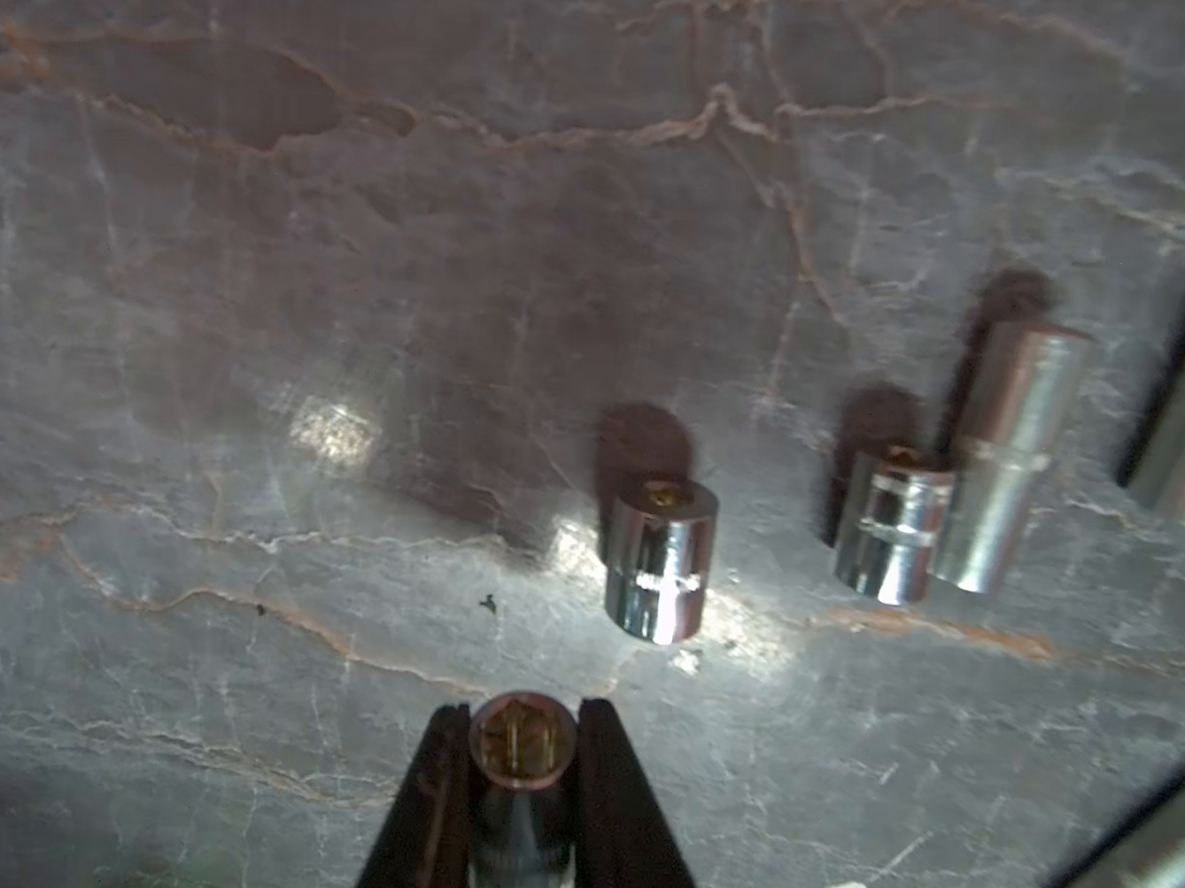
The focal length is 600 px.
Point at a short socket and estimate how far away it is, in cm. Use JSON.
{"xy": [662, 521], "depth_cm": 10.6}
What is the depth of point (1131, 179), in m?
0.11
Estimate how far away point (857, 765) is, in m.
0.14
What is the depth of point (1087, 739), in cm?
13.9
